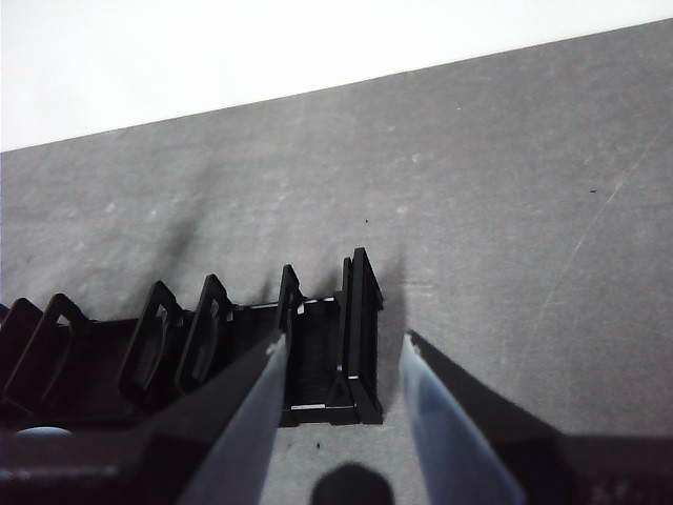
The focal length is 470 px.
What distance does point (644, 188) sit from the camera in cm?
44.8

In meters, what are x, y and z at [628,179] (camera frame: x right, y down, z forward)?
(0.273, -0.069, 0.460)

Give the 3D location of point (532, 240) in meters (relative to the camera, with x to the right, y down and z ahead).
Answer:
(0.176, -0.010, 0.445)

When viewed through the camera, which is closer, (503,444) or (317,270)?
(503,444)

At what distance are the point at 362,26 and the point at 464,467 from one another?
2.167ft

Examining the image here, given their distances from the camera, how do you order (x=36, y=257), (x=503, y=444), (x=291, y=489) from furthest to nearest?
(x=36, y=257), (x=291, y=489), (x=503, y=444)

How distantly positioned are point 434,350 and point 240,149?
60.9cm

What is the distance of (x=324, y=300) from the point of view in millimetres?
441

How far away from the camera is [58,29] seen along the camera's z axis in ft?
2.232

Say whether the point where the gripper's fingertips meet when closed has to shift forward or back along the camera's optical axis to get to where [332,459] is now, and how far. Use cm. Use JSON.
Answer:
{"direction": "forward", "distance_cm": 24.5}

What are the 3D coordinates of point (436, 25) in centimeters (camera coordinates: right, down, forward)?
(12.4, -30.4, 64.2)

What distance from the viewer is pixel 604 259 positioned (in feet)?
1.354

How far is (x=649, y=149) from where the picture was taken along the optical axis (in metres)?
0.476

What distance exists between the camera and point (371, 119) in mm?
637

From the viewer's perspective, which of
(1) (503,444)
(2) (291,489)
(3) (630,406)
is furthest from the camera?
(2) (291,489)

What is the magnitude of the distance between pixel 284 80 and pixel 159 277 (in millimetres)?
357

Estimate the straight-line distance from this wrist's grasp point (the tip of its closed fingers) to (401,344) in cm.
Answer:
30.0

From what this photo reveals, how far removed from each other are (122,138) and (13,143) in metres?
0.242

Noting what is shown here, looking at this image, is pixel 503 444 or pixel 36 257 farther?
pixel 36 257

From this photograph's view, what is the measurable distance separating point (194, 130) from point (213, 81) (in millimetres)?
81

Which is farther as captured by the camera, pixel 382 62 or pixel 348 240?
pixel 382 62

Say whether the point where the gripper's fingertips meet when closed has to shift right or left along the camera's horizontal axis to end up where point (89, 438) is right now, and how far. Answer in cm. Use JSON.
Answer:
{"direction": "left", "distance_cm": 3.1}

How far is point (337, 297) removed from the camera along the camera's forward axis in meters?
0.439

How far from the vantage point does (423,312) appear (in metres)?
0.428

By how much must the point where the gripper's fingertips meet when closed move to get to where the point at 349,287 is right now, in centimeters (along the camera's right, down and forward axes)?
(0.3, -0.1, 25.1)

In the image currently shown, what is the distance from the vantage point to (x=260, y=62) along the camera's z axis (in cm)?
69.9

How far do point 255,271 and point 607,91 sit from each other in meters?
0.450
